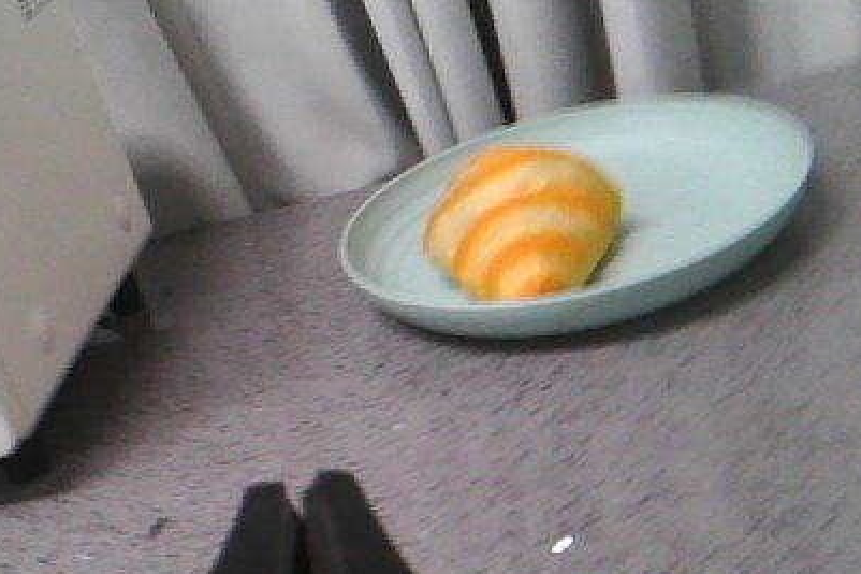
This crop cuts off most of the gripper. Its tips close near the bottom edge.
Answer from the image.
Lining my fingers up with the plate at pixel column 726, row 173 takes a sideways move of 0.195 m to the right.
The distance separating the bread at pixel column 524, row 222 from the fingertips is 0.325 m.
The axial distance from the jaws to the plate at pixel column 726, row 173 is 0.360 m.
